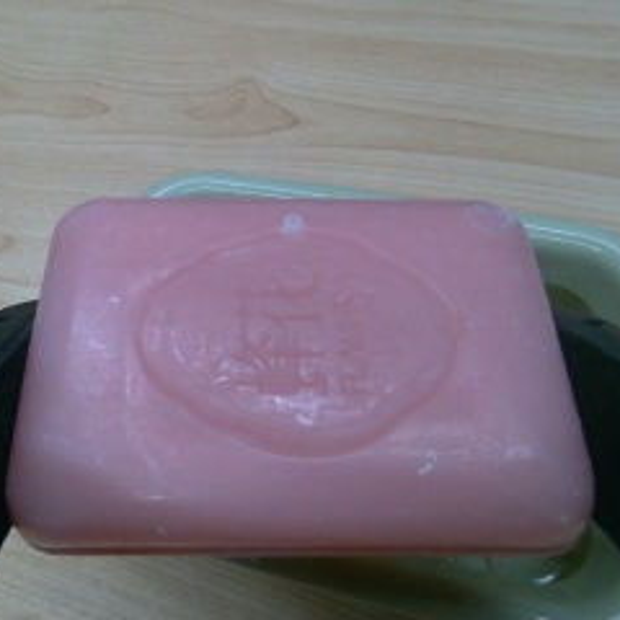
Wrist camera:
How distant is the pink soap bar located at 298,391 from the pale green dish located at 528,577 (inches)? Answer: 3.6
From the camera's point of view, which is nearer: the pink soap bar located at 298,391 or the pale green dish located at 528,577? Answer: pink soap bar
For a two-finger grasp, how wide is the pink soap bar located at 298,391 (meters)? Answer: 0.048
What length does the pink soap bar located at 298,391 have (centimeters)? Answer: 7.2
